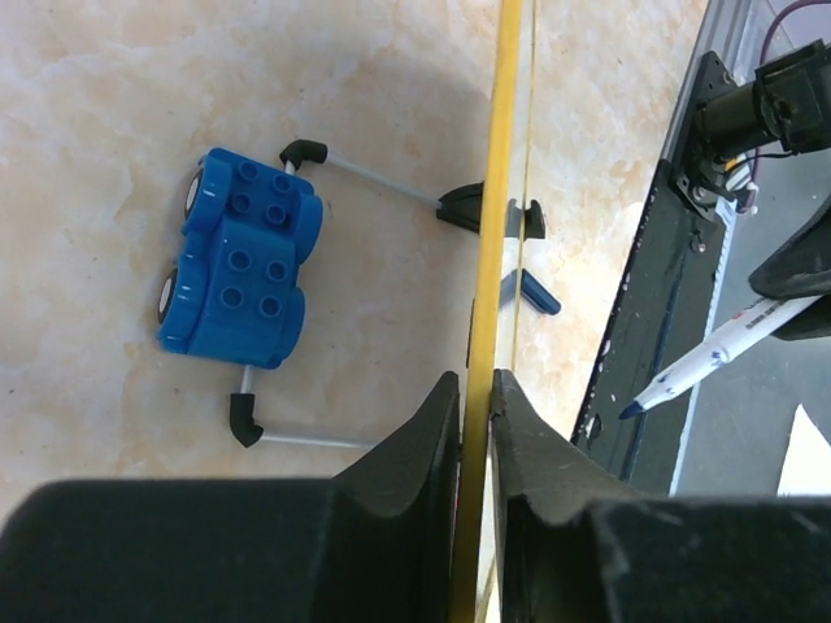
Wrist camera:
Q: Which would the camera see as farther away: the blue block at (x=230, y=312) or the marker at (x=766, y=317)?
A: The blue block is further.
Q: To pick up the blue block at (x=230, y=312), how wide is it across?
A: Close to 0.050 metres.
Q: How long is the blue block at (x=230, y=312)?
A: Approximately 0.091 metres.
